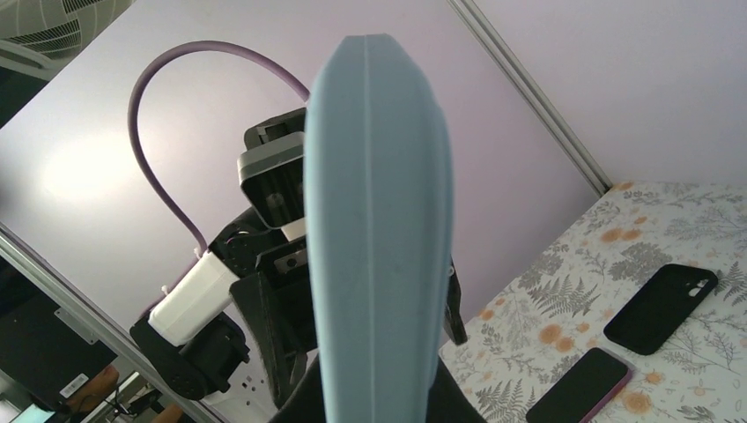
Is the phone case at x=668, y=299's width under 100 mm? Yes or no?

Yes.

